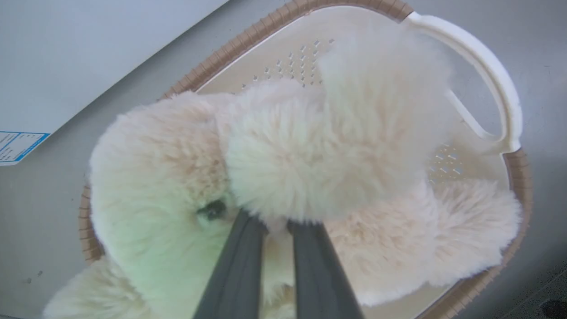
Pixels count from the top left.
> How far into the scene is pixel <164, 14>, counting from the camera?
24 cm
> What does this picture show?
A fluffy, pale stuffed toy lies in a light-coloured basket with a brown rim, with dark gripper fingers reaching in from the bottom edge.
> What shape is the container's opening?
The container's opening is roughly oval.
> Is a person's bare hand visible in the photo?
No, there is no bare hand visible in the photo.
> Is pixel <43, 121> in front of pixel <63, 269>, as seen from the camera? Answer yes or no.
yes
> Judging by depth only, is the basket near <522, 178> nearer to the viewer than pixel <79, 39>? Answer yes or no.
yes
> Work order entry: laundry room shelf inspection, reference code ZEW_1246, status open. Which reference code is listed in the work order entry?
The reference code listed is ZEW_1246.
